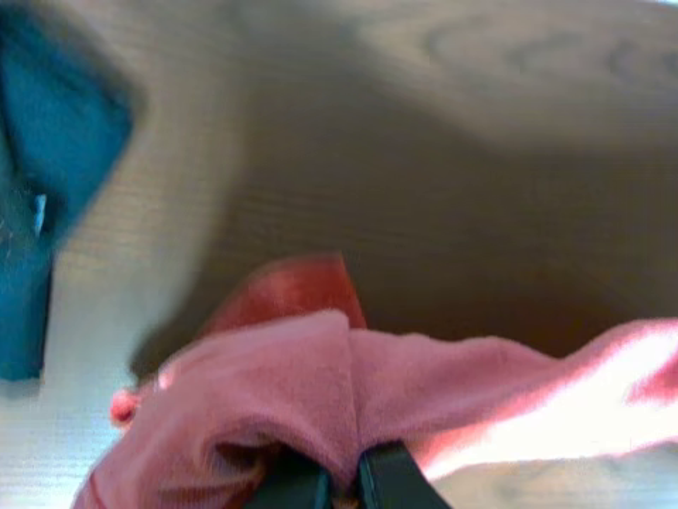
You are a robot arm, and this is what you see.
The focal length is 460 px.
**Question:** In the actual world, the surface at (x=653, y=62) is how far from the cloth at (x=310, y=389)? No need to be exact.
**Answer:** 67 cm

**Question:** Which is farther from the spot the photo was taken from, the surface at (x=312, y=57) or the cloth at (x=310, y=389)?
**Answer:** the surface at (x=312, y=57)

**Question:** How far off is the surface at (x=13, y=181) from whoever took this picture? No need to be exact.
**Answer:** 29 cm

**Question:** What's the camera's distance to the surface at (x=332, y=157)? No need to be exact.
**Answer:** 45 cm

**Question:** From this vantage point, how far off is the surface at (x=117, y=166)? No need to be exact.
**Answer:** 40 cm

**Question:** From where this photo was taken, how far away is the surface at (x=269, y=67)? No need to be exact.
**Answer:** 44 cm

